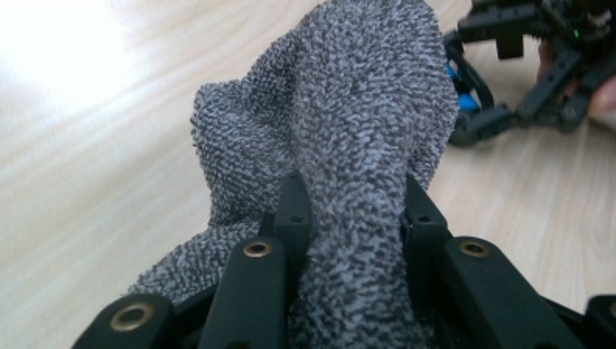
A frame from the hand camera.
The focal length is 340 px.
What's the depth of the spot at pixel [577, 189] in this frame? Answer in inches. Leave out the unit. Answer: 9.4
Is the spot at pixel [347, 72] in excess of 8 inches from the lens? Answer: no
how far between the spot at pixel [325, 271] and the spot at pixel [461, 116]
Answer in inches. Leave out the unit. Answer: 7.3
